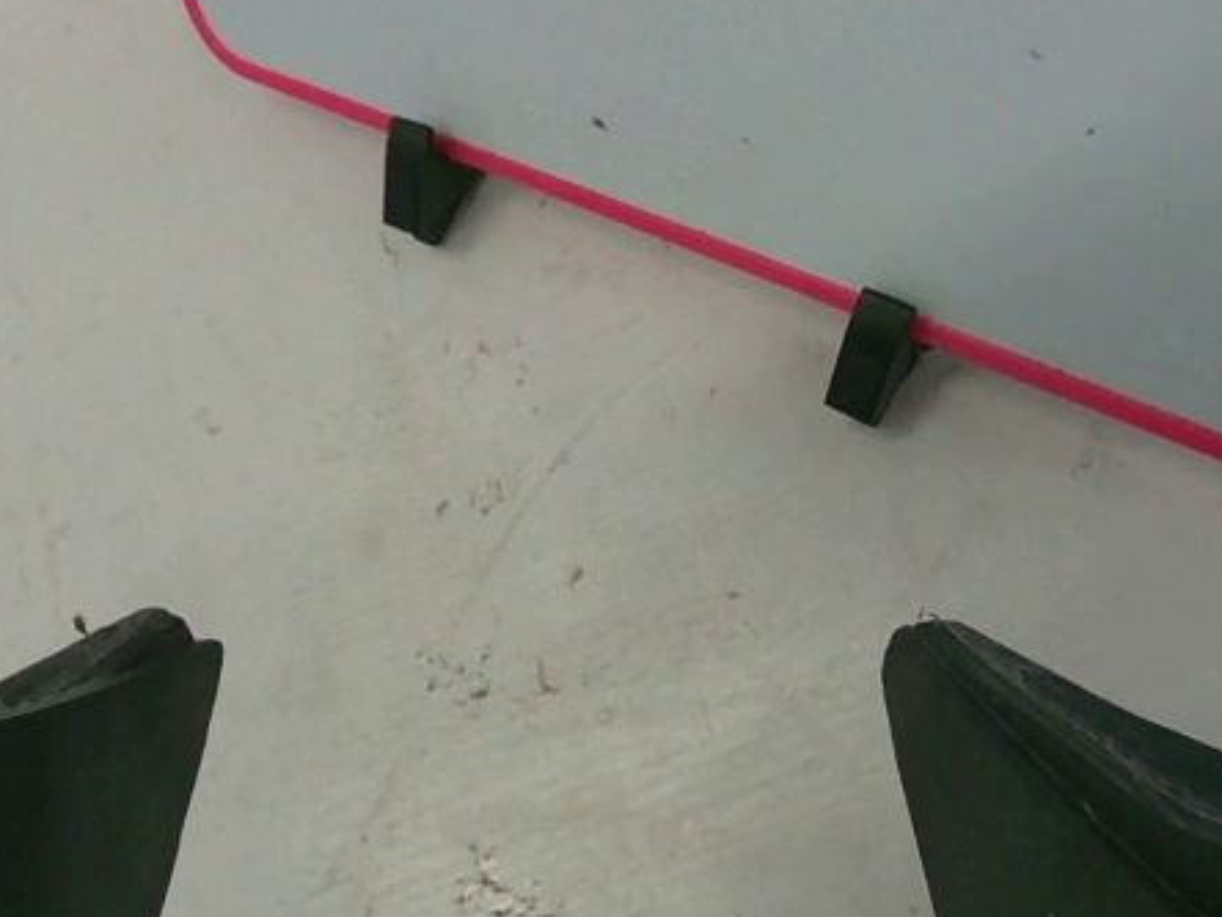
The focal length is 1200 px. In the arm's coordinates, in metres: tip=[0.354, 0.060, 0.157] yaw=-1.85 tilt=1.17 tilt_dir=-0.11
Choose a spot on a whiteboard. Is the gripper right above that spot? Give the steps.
Whiteboard: at (1140, 92)
Going straight down, the gripper lands at: (788, 722)
Error right in the picture ≈ 0.086 m
Error up in the picture ≈ 0.107 m
Picture right, in the arm's axes = (cos(yaw), sin(yaw)) = (cos(-1.85), sin(-1.85)) = (-0.276, -0.961)
Picture up, in the arm's axes = (-sin(yaw), cos(yaw)) = (0.961, -0.276)
Move = error right × picture right + error up × picture up = 0.086 × (-0.276, -0.961) + 0.107 × (0.961, -0.276) = (0.079, -0.112) m
New position = tip + move = (0.354, 0.060) + (0.079, -0.112) = (0.433, -0.052) m
Distance to move = √(0.079² + (-0.112)²) = 0.137 m
Lined up (within 0.02 m)? 0.137 ≥ 0.02, so no
